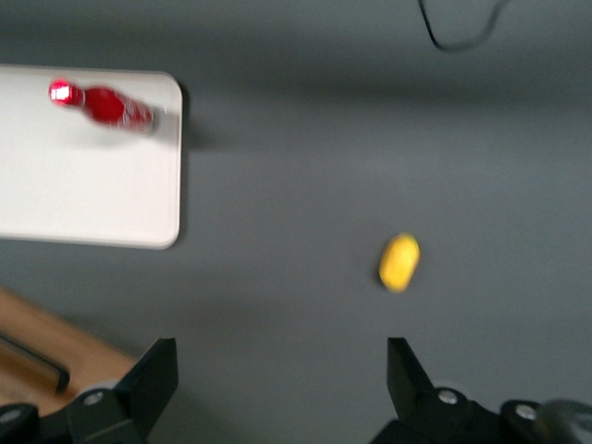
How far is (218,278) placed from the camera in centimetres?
58.7

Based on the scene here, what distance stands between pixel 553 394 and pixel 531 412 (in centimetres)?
68.3

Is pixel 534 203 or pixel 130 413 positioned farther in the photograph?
pixel 534 203

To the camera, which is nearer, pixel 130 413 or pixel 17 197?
pixel 130 413

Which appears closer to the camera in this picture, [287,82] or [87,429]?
[87,429]

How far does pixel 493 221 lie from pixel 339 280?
0.865 ft

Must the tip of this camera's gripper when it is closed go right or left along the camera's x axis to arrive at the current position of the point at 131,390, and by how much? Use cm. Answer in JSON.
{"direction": "left", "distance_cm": 4.1}

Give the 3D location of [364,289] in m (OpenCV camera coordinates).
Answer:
(0.106, 0.109, 0.583)

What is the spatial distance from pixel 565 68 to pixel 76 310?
34.39 inches

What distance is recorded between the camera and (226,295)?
0.590 m

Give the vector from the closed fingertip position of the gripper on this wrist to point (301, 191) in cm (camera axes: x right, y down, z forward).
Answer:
(1.1, -10.3, 41.0)

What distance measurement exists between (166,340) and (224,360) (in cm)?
51.4

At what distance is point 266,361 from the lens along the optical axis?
0.603m

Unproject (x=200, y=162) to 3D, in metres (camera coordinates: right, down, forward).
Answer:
(-0.158, -0.095, 0.563)

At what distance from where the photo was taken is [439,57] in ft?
1.757

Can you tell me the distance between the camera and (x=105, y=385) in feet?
1.721

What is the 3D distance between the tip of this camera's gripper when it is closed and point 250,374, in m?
0.503

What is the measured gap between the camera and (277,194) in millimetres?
567

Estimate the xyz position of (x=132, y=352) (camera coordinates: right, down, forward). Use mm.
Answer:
(-288, 225, 609)

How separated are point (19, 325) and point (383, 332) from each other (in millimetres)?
575

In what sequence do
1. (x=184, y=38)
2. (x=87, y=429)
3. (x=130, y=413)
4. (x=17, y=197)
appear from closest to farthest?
(x=87, y=429) → (x=130, y=413) → (x=184, y=38) → (x=17, y=197)

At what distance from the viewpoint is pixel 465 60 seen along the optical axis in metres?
0.535

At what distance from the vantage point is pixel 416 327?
0.589 m

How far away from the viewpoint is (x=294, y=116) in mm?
551

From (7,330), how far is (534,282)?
821mm

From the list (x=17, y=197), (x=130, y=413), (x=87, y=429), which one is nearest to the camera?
(x=87, y=429)

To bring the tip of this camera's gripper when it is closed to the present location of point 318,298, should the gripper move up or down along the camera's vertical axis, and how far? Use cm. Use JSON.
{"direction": "down", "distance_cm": 7.2}
